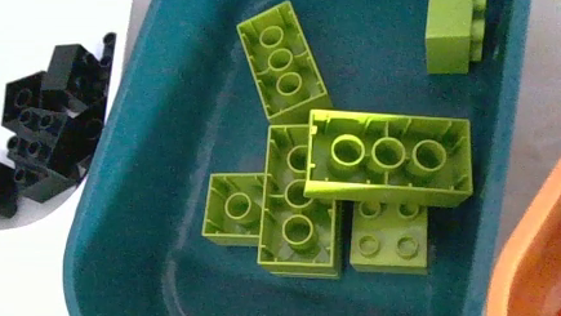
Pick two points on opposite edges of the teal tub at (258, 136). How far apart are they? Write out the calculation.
Real size ≈ 16.4 cm
Opposite edges: (111, 113), (505, 176)
Size in the image = √((505 − 111)² + (176 − 113)²) = 399 px
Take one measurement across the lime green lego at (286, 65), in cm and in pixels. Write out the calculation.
Real size ≈ 3.3 cm
Opposite edges: (254, 79), (313, 55)
Size in the image = √((313 − 254)² + (79 − 55)²) = 64 px
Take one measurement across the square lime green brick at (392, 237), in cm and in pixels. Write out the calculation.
Real size ≈ 3.1 cm
Opposite edges: (350, 236), (426, 239)
Size in the image = √((426 − 350)² + (239 − 236)²) = 76 px
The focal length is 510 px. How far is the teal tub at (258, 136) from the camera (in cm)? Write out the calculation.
Distance = focal length × real size / size in the image = 510 × 16.4 / 399 = 21.0 cm
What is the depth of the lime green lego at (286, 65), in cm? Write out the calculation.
Distance = focal length × real size / size in the image = 510 × 3.3 / 64 = 26.3 cm
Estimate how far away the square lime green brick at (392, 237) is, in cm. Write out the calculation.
Distance = focal length × real size / size in the image = 510 × 3.1 / 76 = 20.8 cm
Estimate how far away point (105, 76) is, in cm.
31.0
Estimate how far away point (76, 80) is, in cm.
30.2
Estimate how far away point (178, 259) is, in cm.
26.4
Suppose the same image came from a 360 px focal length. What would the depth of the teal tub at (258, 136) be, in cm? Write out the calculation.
Distance = focal length × real size / size in the image = 360 × 16.4 / 399 = 14.8 cm
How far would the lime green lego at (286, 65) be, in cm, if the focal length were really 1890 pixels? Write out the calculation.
Distance = focal length × real size / size in the image = 1890 × 3.3 / 64 = 97.5 cm
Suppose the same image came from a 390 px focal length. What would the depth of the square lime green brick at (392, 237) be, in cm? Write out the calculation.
Distance = focal length × real size / size in the image = 390 × 3.1 / 76 = 15.9 cm
